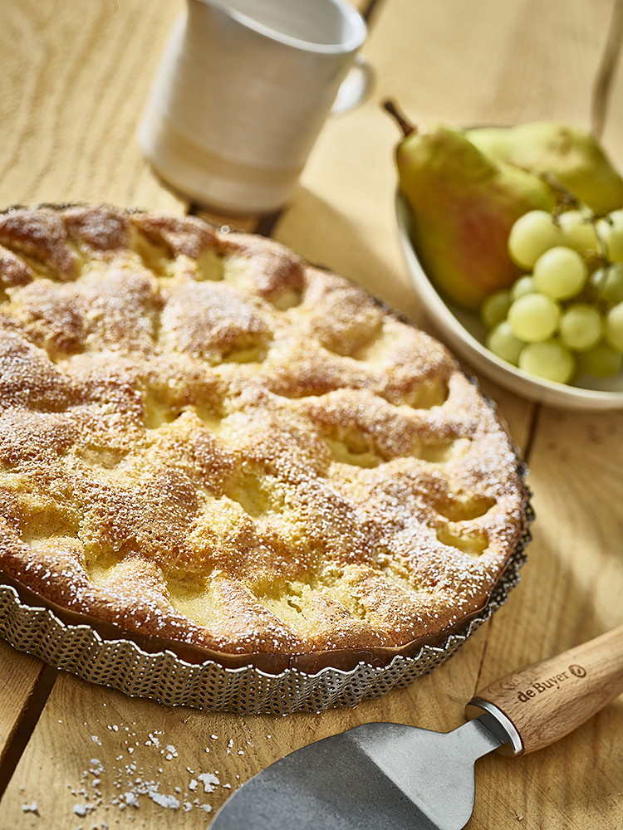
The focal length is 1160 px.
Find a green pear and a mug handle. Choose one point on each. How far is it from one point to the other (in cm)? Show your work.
Green pear: pixel (463, 210), depth ≈ 58.6 cm
Mug handle: pixel (354, 86), depth ≈ 61.2 cm
Gap in the image plane ≈ 8.8 cm
Depth gap = 61.2 - 58.6 = 2.6 cm
Total distance = sqrt(gap in the image plane^2 + depth gap^2) = sqrt(8.8^2 + 2.6^2) = 9.2 cm
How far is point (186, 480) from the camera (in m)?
0.45
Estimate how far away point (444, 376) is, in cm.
52.8
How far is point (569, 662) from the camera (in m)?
0.47
